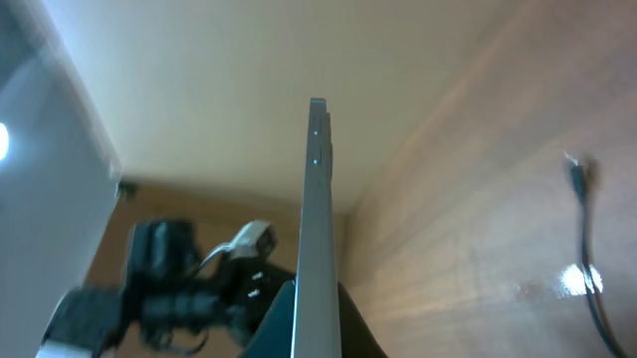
- point (371, 60) vs point (225, 286) nearer: point (225, 286)
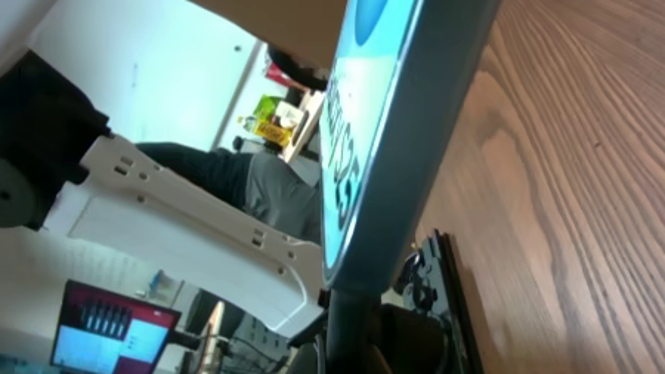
- point (16, 334) vs point (268, 260) nearer: point (268, 260)
